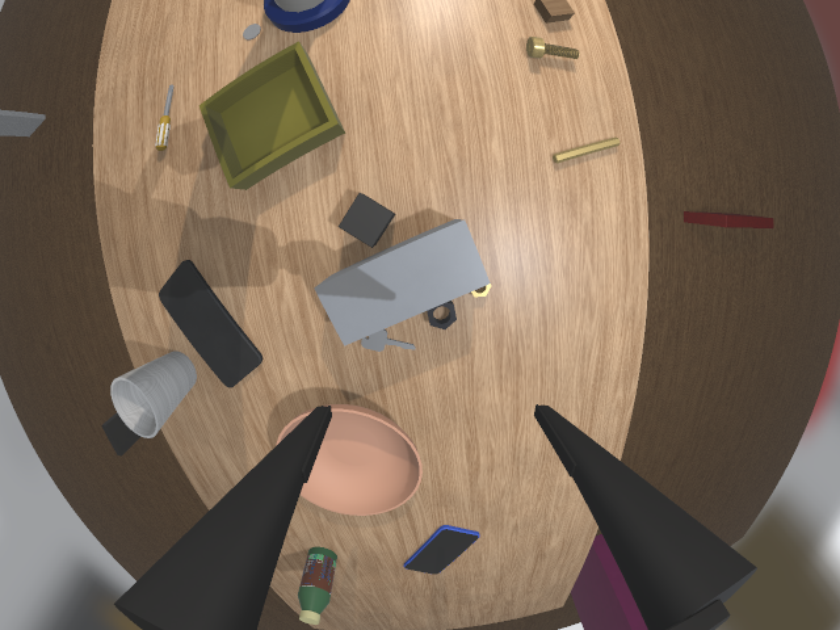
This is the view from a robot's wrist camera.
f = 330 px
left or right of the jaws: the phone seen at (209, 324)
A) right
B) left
B

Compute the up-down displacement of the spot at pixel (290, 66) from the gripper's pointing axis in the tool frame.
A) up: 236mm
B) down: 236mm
A

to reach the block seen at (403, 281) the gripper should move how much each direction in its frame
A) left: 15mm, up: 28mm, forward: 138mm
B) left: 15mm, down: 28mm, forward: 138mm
A

